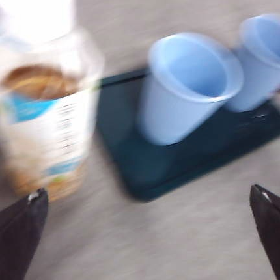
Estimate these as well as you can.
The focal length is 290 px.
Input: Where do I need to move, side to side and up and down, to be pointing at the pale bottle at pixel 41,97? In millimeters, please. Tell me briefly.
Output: 57 mm to the left and 31 mm up, roughly.
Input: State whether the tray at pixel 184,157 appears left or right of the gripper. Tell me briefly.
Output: Going by the photo, right.
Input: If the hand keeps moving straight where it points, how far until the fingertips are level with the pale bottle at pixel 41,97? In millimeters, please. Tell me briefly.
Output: Close to 42 mm.
